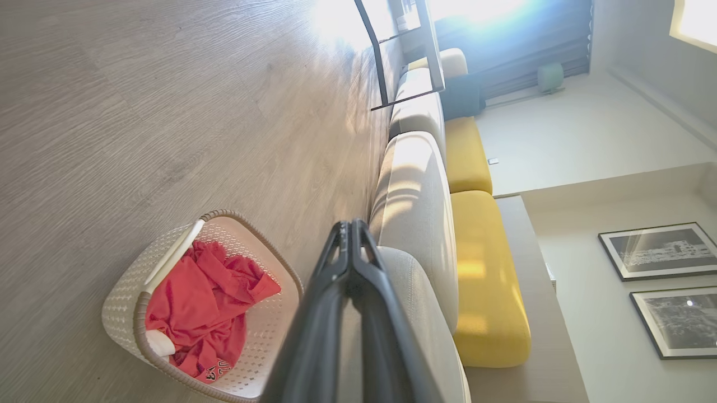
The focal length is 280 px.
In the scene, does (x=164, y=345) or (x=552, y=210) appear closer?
(x=164, y=345)

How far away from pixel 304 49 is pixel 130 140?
83.0cm

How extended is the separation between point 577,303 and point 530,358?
3.388ft

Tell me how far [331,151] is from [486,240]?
119.8 cm

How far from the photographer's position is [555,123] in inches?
126.67

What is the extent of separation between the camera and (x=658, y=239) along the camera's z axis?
84.77 inches

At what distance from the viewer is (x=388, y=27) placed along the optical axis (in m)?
2.85

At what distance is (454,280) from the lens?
3.794ft

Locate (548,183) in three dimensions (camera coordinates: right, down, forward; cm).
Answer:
(183.3, -7.9, 256.9)

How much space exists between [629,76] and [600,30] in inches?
27.64

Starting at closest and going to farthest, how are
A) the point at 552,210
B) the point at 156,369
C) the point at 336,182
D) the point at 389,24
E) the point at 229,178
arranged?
the point at 156,369 < the point at 229,178 < the point at 336,182 < the point at 552,210 < the point at 389,24

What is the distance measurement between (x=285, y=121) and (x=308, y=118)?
15.8 centimetres

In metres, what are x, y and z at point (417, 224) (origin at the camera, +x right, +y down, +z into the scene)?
(0.261, 0.140, 1.177)

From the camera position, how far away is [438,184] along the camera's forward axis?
144.7 cm

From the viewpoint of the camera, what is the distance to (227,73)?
27.40 inches

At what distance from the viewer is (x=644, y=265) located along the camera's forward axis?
2.07 meters

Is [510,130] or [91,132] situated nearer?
[91,132]

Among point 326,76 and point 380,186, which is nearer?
point 326,76

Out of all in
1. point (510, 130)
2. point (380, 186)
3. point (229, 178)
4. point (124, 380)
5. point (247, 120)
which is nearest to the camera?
point (124, 380)

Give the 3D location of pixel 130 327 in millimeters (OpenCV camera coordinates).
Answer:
(-258, 156, 301)

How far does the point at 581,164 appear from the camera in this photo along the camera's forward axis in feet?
8.51

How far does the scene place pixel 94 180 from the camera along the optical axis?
398mm

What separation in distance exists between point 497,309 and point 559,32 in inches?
153.81
